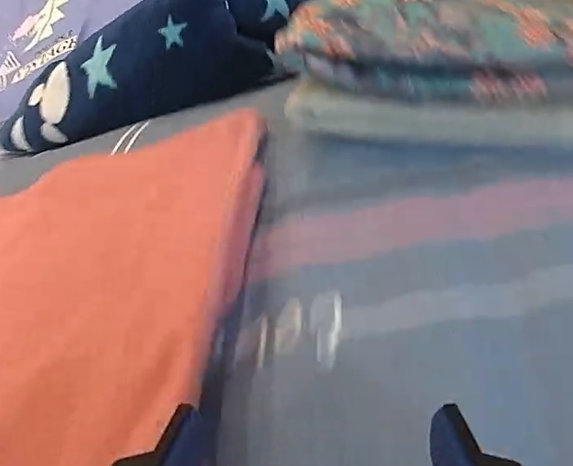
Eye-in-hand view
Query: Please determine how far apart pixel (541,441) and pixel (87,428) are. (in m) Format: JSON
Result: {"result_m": 0.156}
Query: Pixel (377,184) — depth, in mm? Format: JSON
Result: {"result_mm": 233}
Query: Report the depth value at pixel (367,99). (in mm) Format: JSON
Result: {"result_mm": 246}
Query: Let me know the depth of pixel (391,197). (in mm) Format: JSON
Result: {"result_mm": 223}
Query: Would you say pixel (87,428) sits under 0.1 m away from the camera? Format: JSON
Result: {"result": false}
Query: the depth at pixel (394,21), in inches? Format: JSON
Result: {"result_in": 9.4}
